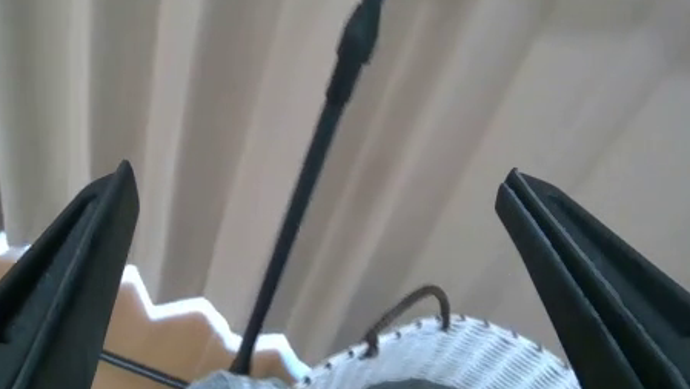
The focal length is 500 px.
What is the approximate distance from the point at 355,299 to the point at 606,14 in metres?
0.628

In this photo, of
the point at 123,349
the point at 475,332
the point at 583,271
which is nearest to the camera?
the point at 583,271

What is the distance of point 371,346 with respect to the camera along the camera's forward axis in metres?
0.586

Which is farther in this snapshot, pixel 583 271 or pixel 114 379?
pixel 114 379

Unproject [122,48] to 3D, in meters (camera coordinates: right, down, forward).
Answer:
(-0.343, -0.226, 0.750)

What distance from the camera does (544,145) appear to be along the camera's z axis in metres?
0.841

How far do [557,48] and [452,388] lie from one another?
51.0 centimetres

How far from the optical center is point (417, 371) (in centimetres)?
72.1

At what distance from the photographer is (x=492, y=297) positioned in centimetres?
81.8

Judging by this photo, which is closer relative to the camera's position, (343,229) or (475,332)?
(475,332)

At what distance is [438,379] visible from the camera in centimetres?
73.8

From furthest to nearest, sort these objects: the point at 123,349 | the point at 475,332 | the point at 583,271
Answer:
1. the point at 123,349
2. the point at 475,332
3. the point at 583,271

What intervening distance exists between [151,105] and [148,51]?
9.9cm

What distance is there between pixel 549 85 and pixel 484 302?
1.131ft

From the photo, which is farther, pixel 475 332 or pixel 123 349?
pixel 123 349

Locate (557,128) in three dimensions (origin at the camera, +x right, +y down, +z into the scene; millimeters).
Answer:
(326, -101, 823)

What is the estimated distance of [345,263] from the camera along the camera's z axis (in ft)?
3.287

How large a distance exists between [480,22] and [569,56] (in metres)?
0.138

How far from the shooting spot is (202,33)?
0.755m

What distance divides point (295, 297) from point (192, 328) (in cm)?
22.6

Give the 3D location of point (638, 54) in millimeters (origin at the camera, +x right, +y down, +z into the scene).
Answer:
(404, -193, 751)

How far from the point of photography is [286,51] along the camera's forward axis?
0.755 m

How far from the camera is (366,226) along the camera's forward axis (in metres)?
0.955
